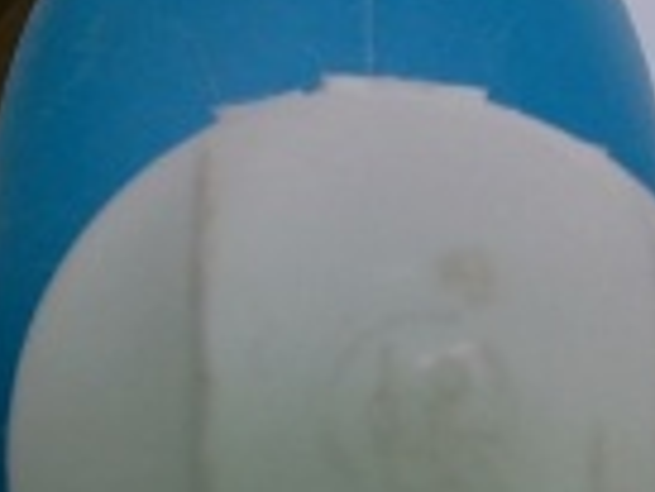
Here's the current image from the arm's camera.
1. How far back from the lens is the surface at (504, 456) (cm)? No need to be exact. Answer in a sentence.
The depth of the surface at (504, 456) is 6 centimetres.
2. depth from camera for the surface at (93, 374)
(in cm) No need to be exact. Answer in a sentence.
The scene depth at the surface at (93, 374) is 6 centimetres.
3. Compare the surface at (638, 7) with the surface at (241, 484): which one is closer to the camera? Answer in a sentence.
Comparing the surface at (638, 7) and the surface at (241, 484), the smaller distance from the camera belongs to the surface at (241, 484).
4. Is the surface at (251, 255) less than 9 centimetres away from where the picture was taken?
Yes.
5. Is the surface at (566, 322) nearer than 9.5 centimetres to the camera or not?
Yes.
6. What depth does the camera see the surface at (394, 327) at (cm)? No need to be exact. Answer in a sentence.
Looking through the camera, the surface at (394, 327) is about 6 centimetres away.
